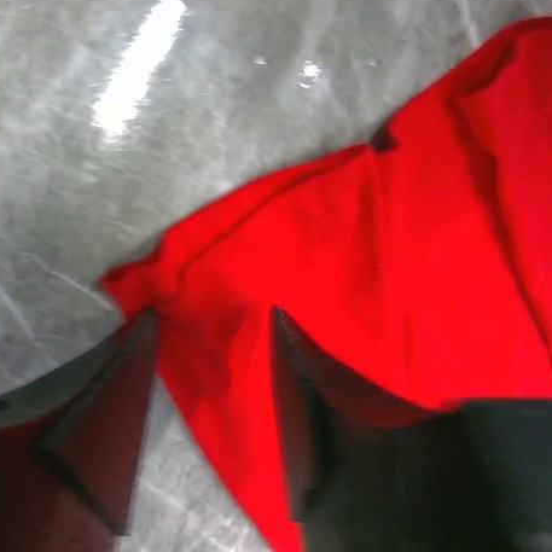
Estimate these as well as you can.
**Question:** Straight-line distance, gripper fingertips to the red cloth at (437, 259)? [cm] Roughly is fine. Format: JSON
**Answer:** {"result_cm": 11}

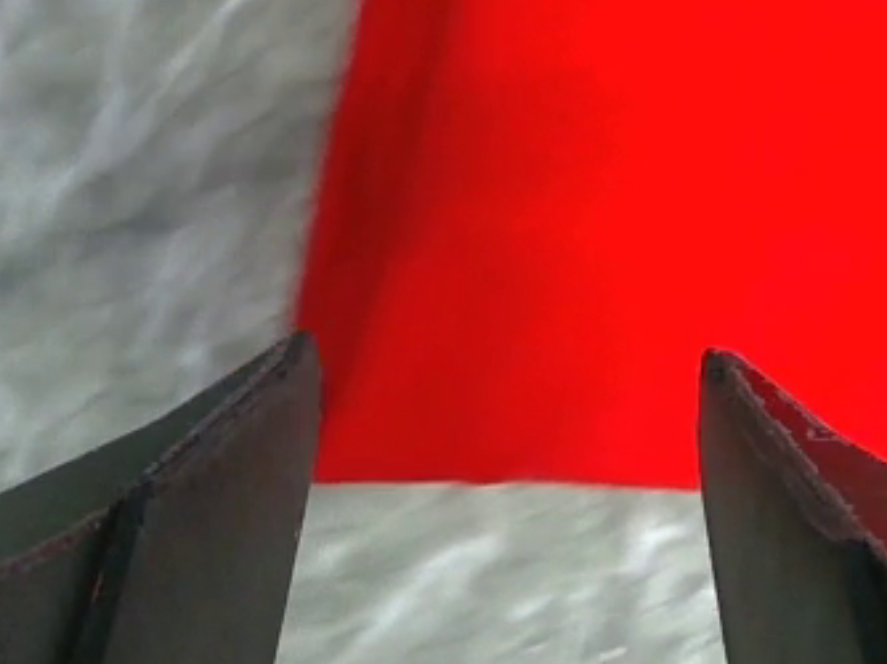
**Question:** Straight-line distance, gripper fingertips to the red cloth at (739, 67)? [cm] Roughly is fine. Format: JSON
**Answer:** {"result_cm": 14}

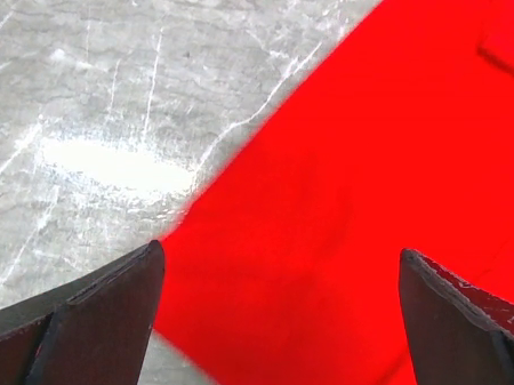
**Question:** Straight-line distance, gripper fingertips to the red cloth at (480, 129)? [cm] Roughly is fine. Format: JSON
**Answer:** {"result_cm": 26}

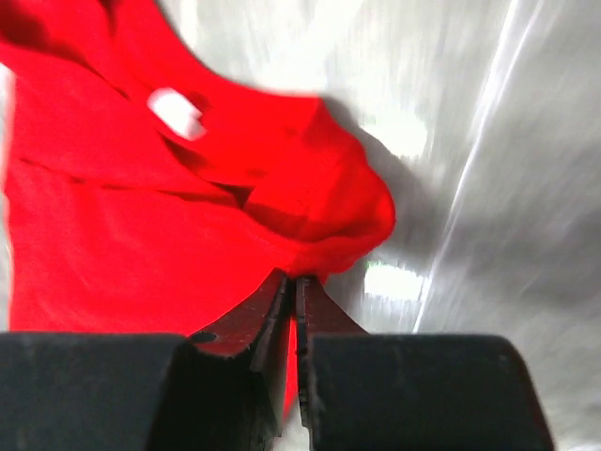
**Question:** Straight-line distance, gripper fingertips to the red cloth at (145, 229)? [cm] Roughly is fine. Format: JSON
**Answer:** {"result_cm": 12}

